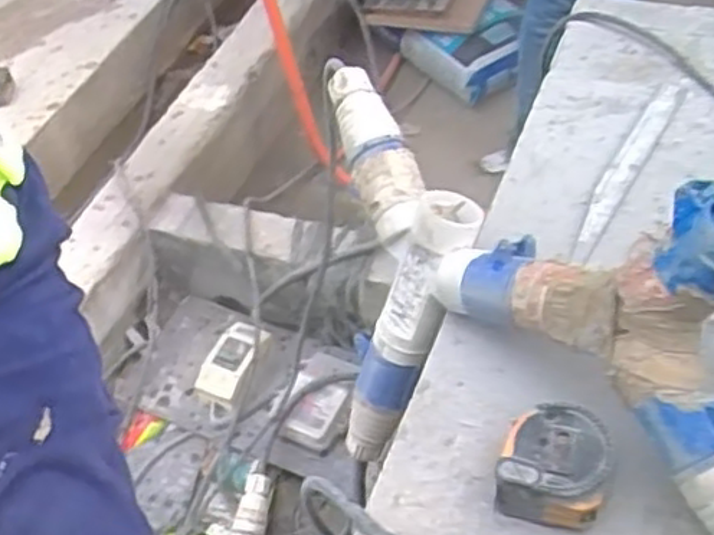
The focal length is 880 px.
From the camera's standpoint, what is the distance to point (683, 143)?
73.4cm

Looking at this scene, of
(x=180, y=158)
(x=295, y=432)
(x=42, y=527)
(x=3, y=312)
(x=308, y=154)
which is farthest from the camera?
(x=308, y=154)

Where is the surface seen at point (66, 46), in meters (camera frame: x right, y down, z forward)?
(-0.665, -0.507, 2.023)

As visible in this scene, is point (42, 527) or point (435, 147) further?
point (435, 147)

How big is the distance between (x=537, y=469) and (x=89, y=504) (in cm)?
29.3

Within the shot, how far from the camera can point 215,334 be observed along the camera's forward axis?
1502 mm

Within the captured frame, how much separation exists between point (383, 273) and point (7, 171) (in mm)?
1008

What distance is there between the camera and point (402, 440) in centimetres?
59.0

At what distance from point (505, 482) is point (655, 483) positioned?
9.8 centimetres

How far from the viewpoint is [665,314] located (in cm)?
49.3

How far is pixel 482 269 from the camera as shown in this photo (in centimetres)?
60.7

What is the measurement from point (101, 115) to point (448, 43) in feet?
2.786

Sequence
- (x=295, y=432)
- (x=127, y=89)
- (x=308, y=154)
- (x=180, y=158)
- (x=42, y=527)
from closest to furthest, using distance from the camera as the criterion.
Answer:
(x=42, y=527)
(x=295, y=432)
(x=180, y=158)
(x=308, y=154)
(x=127, y=89)

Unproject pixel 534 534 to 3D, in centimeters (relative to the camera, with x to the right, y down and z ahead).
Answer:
(10.9, 16.4, 53.6)

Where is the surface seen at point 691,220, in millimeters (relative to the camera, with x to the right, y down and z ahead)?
(184, -26, 477)

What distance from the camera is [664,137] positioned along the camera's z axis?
74.1 cm

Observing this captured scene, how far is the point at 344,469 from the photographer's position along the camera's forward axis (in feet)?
4.334

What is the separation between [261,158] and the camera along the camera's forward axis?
1.795 meters

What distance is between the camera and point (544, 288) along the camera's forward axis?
56.0 centimetres

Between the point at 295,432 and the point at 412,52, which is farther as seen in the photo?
the point at 412,52

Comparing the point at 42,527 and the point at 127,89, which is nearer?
the point at 42,527

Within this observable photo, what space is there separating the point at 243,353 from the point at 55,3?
1.155 m

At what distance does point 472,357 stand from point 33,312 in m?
0.363
